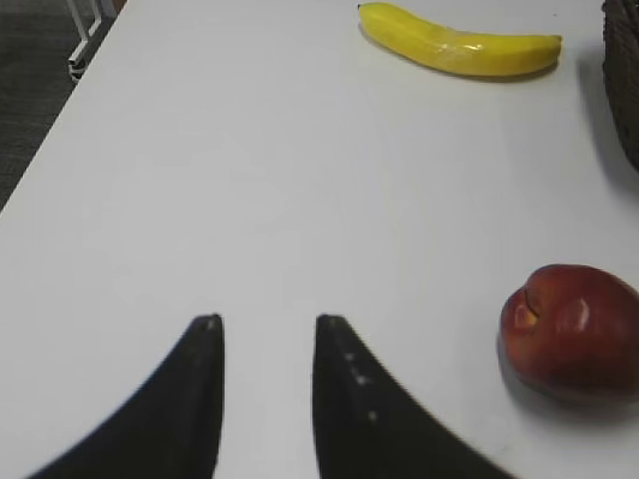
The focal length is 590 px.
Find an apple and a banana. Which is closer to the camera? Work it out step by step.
Apple: at (572, 328), depth ≈ 27.7 cm
Banana: at (460, 41), depth ≈ 46.7 cm
Compare the depths: 27.7 < 46.7
Closer: apple
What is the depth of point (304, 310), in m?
0.361
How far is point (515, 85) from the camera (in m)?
0.467
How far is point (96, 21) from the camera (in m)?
1.734
